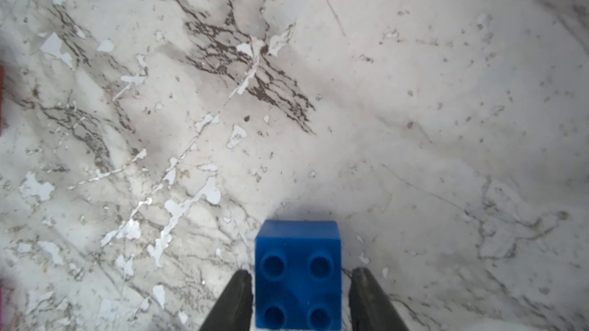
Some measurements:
You're looking through the wrist camera. How would you move to aim straight at the dark blue square lego at [299, 247]? A rough figure will do. Right by 0 cm, up by 1 cm.
What depth does the camera see the dark blue square lego at [299, 247] at? A rough figure will do. 10 cm.
